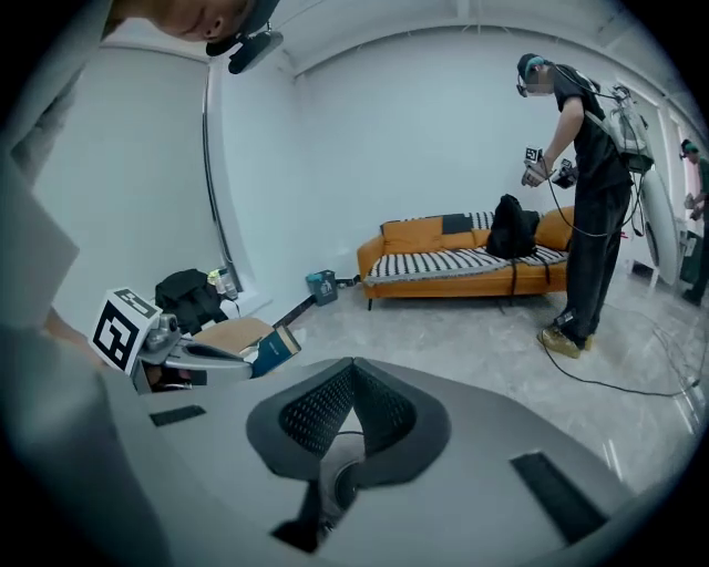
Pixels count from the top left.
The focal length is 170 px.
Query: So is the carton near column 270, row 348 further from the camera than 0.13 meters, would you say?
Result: Yes.
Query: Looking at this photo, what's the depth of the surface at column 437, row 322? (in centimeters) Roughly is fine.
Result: About 103 centimeters.
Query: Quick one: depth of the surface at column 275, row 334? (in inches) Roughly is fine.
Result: About 8 inches.
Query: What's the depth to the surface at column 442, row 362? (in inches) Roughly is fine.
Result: About 29 inches.
